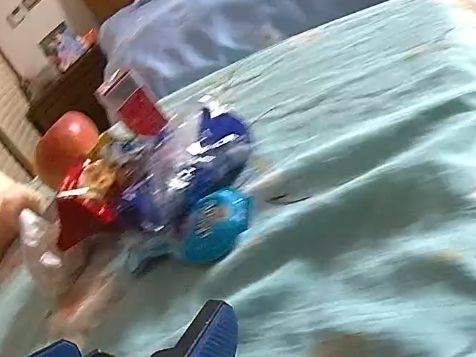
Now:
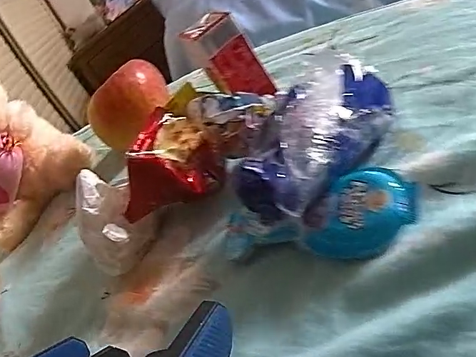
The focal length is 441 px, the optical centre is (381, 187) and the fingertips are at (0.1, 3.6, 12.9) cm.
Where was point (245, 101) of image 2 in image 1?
[139, 144]
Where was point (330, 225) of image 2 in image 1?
[189, 237]
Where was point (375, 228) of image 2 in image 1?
[217, 236]
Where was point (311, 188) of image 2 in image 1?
[169, 209]
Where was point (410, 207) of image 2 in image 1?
[246, 217]
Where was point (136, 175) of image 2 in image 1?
[63, 211]
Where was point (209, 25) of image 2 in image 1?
[115, 82]
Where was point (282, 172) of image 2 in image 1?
[147, 198]
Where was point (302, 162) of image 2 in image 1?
[163, 189]
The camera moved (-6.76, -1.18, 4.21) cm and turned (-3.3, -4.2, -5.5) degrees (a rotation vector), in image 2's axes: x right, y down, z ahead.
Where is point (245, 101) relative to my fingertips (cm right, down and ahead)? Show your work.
In image 1: (139, 144)
Lens distortion: too large to triangulate
Depth by eye ≈ 25.2 cm
Right of the camera ≈ -8.2 cm
Down from the camera ≈ -5.1 cm
Offset = (right, down, depth) − fingertips = (-8.2, -5.1, 25.2) − (0.1, 3.6, 12.9) = (-8.3, -8.7, 12.3) cm
Would the fingertips close on that exact spot? no
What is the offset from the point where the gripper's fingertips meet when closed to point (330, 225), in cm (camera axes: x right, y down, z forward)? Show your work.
In image 1: (189, 237)
Lens distortion: too large to triangulate
Depth by eye ≈ 19.1 cm
Right of the camera = (x − centre x) × depth / focal length = (330 − 381) × 19.1 / 441 = -2.2 cm
Down from the camera = (y − centre y) × depth / focal length = (225 − 187) × 19.1 / 441 = 1.6 cm
Offset = (right, down, depth) − fingertips = (-2.2, 1.6, 19.1) − (0.1, 3.6, 12.9) = (-2.3, -2.0, 6.2) cm
Would the fingertips close on that exact spot? no
